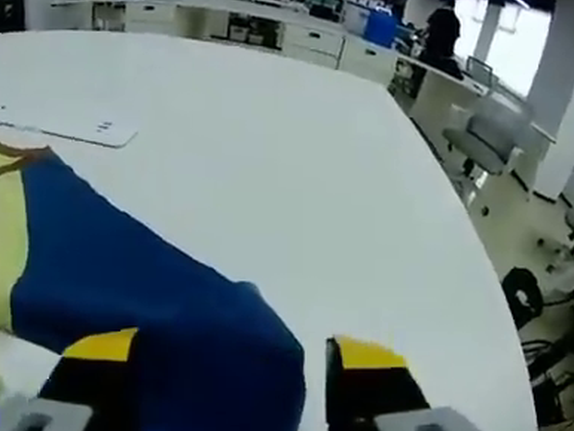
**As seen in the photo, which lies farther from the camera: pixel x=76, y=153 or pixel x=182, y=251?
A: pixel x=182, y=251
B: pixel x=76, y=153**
B

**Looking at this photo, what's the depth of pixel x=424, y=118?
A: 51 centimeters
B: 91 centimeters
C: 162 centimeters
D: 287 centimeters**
D

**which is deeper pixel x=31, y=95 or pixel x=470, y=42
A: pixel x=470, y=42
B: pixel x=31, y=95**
A

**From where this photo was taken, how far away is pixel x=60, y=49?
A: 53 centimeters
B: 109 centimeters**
A

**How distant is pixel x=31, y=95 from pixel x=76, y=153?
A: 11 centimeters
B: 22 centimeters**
B

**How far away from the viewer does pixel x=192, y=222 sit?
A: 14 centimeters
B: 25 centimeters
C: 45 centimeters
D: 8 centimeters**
B

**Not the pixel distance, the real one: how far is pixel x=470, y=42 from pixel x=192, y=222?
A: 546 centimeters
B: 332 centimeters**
A

